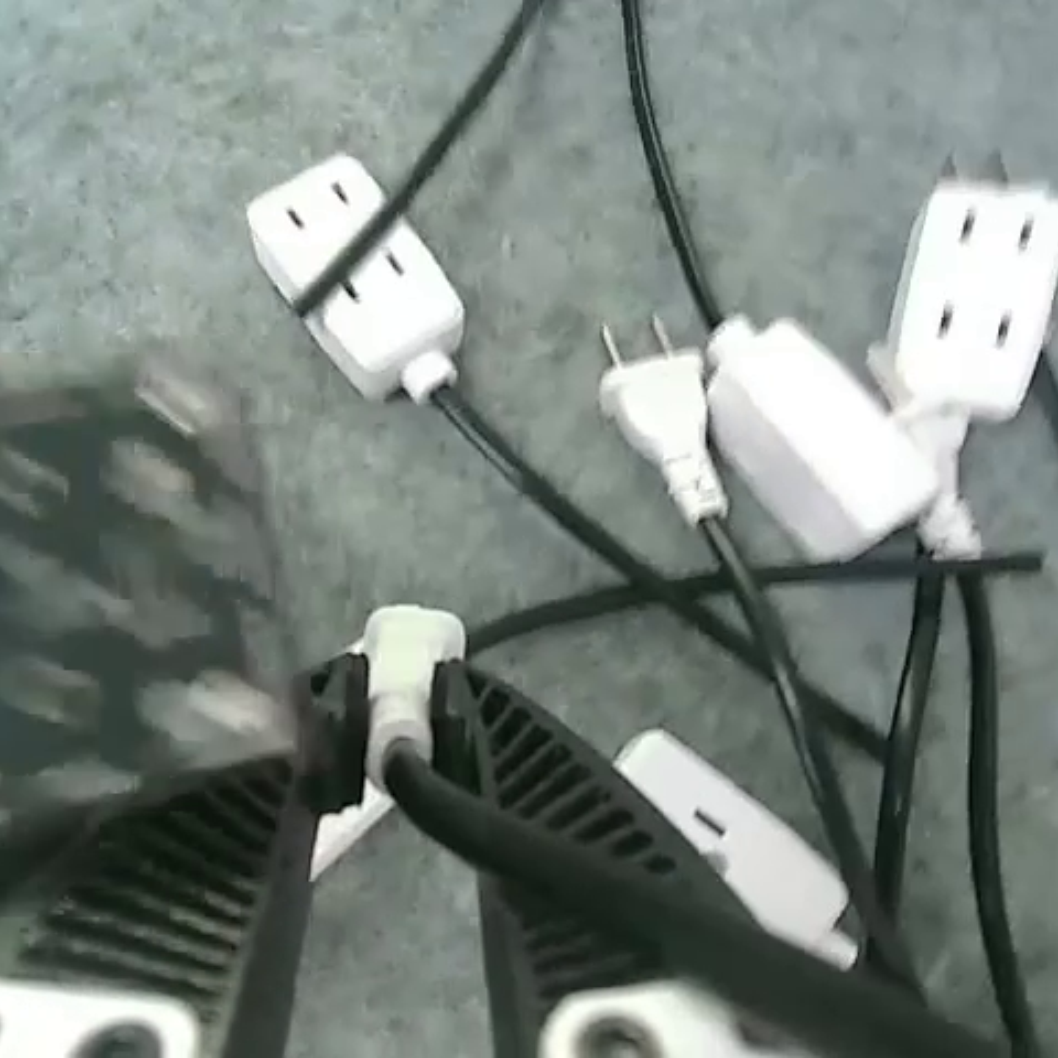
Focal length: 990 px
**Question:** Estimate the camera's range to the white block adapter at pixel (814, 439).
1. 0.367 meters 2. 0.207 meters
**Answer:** 2. 0.207 meters

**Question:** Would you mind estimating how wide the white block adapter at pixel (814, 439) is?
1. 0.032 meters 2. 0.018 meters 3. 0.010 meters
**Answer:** 1. 0.032 meters

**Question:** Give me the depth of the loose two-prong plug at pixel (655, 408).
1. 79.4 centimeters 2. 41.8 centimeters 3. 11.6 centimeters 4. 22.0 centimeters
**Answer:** 4. 22.0 centimeters

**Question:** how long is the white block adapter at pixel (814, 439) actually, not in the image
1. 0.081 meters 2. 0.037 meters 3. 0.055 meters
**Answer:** 3. 0.055 meters

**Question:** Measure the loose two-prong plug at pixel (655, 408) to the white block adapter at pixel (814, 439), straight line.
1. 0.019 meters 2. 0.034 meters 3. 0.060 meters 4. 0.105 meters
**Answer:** 2. 0.034 meters

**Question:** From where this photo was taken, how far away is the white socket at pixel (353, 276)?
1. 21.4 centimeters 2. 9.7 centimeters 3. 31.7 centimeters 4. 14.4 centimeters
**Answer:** 1. 21.4 centimeters

